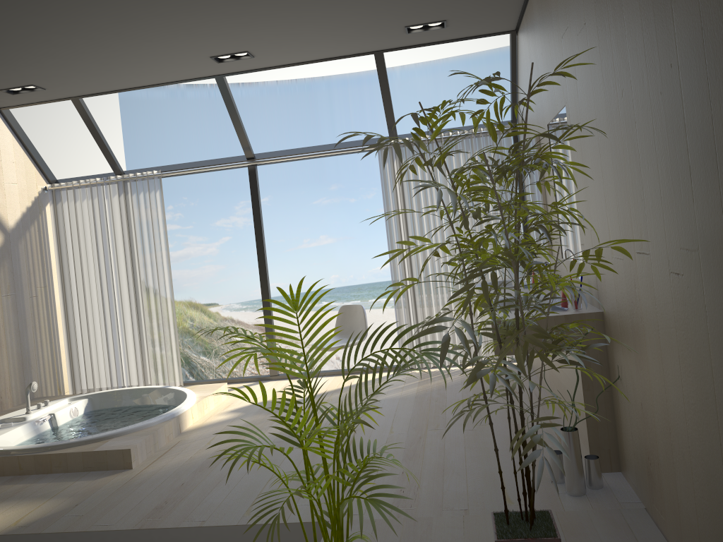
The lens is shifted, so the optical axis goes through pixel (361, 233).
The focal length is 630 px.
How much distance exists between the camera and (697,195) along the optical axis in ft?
5.61

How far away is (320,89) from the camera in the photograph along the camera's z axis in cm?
1621

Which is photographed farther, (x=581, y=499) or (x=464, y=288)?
(x=581, y=499)

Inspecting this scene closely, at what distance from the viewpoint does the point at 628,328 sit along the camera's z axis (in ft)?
8.43

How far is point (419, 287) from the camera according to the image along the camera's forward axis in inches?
223

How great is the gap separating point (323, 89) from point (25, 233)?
37.1 ft

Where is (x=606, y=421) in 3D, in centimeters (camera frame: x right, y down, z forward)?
(118, 91, 301)

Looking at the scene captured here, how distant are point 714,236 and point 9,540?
332cm

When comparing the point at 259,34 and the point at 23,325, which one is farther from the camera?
the point at 23,325

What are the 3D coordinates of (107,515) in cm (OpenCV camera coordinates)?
(-128, 142, 314)

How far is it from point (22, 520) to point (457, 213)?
386 centimetres

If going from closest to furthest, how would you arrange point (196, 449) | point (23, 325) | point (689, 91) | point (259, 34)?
point (689, 91) → point (196, 449) → point (259, 34) → point (23, 325)

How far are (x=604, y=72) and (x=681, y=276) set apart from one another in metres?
0.99

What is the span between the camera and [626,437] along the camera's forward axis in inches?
111

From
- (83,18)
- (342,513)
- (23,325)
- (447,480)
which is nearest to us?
(342,513)

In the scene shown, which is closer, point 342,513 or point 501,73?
point 342,513

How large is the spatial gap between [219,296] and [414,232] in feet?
35.8

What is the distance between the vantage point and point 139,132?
589 inches

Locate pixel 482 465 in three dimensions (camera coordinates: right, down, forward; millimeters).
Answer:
(633, 1212, 3266)

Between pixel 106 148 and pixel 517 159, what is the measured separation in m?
4.96

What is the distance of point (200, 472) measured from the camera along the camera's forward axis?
362 centimetres

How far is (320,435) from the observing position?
1.90m

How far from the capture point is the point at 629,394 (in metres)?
2.68
